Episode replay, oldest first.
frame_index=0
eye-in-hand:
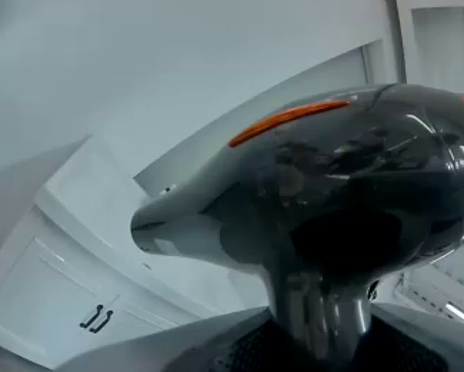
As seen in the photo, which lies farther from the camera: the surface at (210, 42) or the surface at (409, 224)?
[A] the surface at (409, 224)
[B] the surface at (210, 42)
B
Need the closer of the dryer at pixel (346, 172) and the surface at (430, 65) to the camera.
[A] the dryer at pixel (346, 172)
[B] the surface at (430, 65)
A
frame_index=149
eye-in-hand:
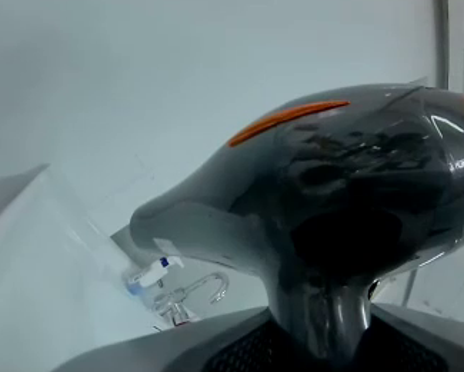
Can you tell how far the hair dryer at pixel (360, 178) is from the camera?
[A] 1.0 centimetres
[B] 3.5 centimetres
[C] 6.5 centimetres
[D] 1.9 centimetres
C
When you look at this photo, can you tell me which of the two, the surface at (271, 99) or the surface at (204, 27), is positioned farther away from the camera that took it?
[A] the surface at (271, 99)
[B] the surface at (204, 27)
A
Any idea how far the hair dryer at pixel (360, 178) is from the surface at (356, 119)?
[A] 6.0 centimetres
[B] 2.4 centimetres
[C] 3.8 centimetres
B
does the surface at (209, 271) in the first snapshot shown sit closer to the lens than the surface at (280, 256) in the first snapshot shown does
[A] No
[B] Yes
A
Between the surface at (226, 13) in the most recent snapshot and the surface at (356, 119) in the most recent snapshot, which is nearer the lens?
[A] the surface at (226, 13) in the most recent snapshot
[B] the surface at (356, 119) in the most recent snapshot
B
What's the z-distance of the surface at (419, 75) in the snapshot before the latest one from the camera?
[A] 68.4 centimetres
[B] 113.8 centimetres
B
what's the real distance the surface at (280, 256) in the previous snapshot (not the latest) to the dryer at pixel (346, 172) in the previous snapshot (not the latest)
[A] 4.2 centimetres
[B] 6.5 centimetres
A
